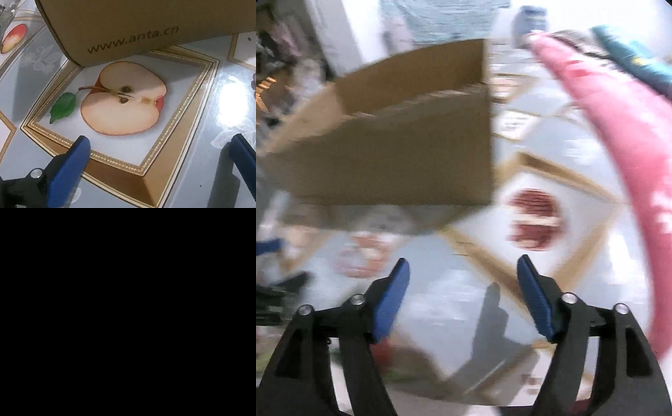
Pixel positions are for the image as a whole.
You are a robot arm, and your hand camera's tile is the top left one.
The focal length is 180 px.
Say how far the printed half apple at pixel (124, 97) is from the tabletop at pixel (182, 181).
7.6 cm
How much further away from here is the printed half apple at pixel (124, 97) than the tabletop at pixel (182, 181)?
3.3 cm
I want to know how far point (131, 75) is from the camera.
14.5 cm
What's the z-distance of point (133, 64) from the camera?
14.8 cm
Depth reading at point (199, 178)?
10.2 cm
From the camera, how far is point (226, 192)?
9.4 cm
